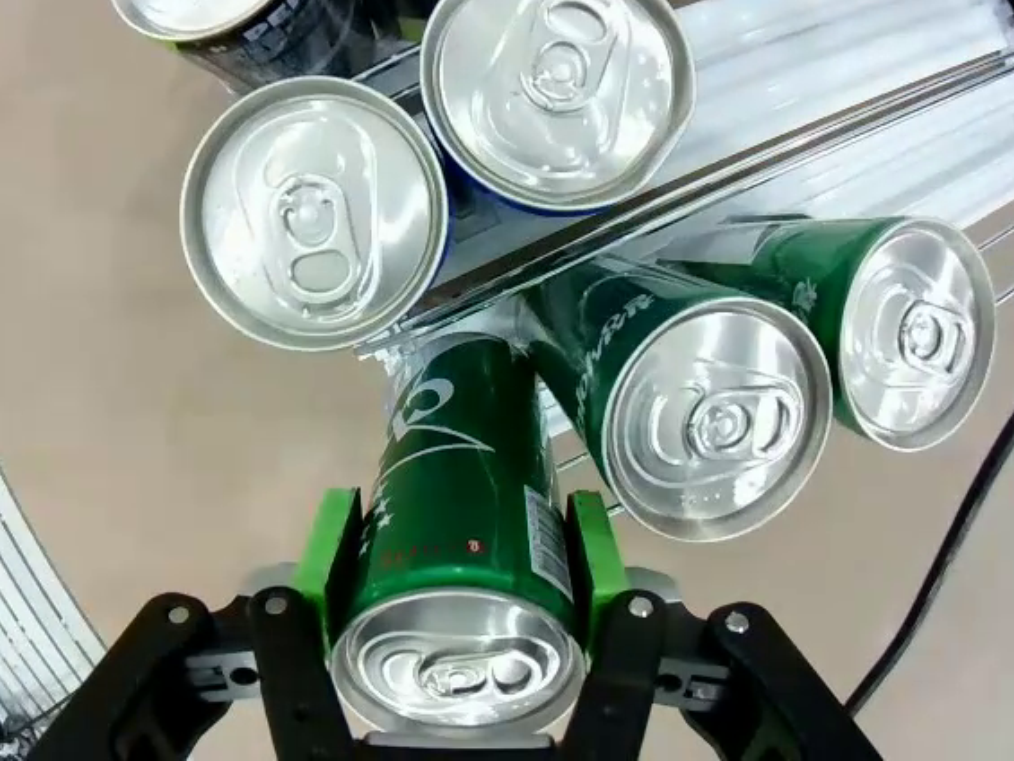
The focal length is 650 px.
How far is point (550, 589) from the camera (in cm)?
10.9
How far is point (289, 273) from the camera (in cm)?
11.9
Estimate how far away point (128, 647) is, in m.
0.089
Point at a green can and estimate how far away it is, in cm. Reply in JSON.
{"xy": [454, 645], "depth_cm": 10.4}
